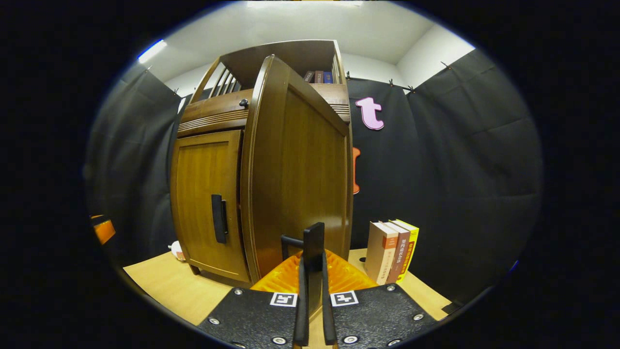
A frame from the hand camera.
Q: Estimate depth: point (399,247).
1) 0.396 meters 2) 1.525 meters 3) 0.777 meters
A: 1
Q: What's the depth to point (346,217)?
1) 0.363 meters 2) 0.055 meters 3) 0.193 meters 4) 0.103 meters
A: 1
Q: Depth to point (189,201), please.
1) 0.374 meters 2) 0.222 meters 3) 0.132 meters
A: 1
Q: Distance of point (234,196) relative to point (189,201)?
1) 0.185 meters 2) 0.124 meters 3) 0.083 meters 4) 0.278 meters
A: 1
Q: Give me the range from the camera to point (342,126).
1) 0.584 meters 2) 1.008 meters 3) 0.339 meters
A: 3
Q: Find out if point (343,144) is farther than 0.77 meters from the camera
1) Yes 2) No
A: 2
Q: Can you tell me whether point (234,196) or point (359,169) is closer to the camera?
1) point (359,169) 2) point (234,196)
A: 2
